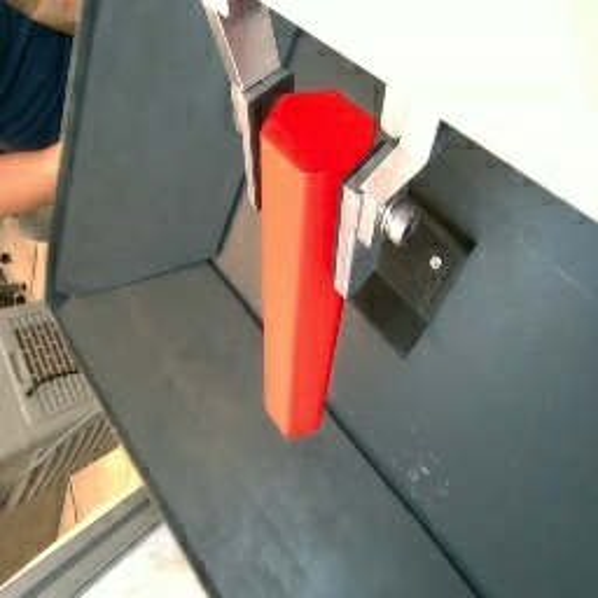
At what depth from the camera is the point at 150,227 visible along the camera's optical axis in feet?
1.680

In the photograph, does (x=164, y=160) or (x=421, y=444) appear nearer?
(x=421, y=444)

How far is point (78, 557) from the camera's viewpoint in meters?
0.415

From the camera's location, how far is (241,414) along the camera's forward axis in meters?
0.469

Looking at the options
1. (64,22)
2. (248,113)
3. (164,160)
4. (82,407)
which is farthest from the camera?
(82,407)

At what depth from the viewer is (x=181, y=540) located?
43.3cm

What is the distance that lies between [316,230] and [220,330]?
0.402m

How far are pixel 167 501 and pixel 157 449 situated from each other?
0.049 metres

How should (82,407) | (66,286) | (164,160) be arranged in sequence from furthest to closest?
(82,407), (66,286), (164,160)

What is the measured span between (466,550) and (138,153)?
0.527 metres

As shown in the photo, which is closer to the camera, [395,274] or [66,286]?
[395,274]

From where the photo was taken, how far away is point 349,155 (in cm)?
11.9

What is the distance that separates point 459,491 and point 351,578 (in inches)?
5.45

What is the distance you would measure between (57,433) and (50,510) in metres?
2.066

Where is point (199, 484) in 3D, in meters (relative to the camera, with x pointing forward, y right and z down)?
(0.444, -0.113, 0.171)

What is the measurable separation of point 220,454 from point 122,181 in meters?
0.297

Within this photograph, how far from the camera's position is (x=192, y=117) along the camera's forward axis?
0.452m

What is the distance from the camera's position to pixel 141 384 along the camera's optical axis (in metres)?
0.491

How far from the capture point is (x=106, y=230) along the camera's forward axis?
0.507 metres

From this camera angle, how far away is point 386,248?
0.398m

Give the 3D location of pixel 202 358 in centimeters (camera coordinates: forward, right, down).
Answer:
(49.9, -12.3, 6.1)

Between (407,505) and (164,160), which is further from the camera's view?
(164,160)

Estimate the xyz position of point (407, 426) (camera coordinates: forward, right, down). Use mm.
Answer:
(418, 133, 110)
